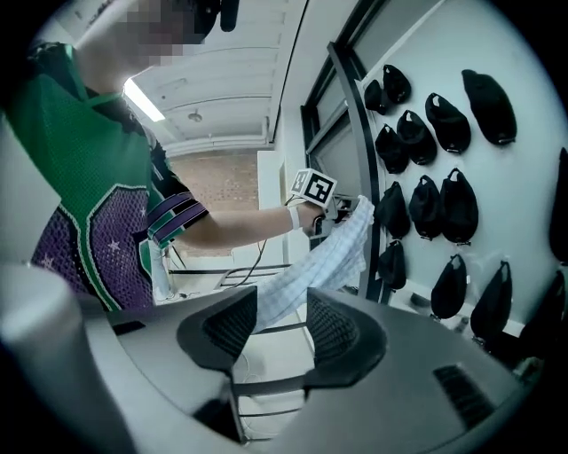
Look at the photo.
How much distance separates the camera from the surface at (207,148)? Answer in meters.

2.30 metres.

How much distance separates the camera from the surface at (226,117)? Answer in meters.

1.94 metres.

How much distance separates the camera from the surface at (214,259)? Answer in meters.

2.59 metres.

How much distance separates the camera from the surface at (216,145)? Answer in meters.

2.23 metres.

How much distance separates the camera from the surface at (248,130)? Answer in meters.

2.44 metres.

